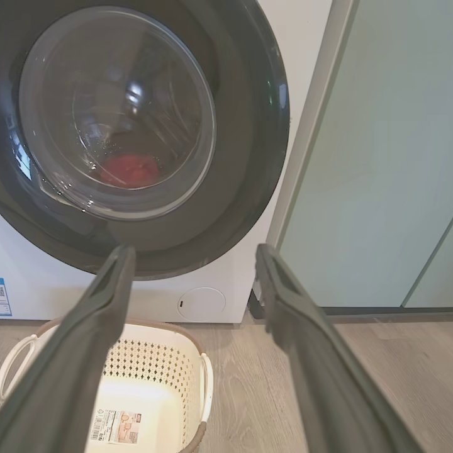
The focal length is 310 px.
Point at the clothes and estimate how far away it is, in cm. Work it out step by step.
Pixel: (129, 169)
Edges: (103, 173), (158, 168)
Size in pixels = √((158 - 103)² + (173 - 168)²) = 55 px
Real size ≈ 10.1 cm
Depth = focal length · real size / size in pixels = 310 · 10.1 / 55 = 56.9 cm
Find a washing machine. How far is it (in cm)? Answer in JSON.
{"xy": [24, 283], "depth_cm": 63.6}
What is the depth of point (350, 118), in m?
0.547
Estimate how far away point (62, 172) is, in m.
0.549
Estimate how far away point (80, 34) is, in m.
0.446
